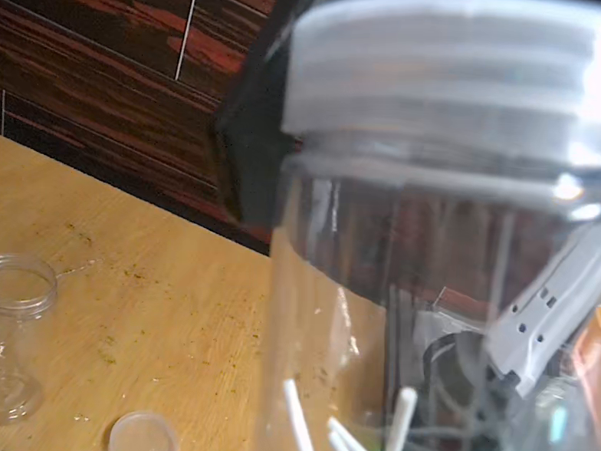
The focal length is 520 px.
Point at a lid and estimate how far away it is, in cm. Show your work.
Position in the image: (141, 438)
Opposite edges: (109, 445), (177, 445)
Apparent size = 177 − 109 = 68 px
Actual size ≈ 5.5 cm
Distance from the camera = focal length × actual size / apparent size = 520 × 5.5 / 68 = 42.1 cm
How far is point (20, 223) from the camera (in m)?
0.57
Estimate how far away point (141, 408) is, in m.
0.45
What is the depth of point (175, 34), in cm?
63.1
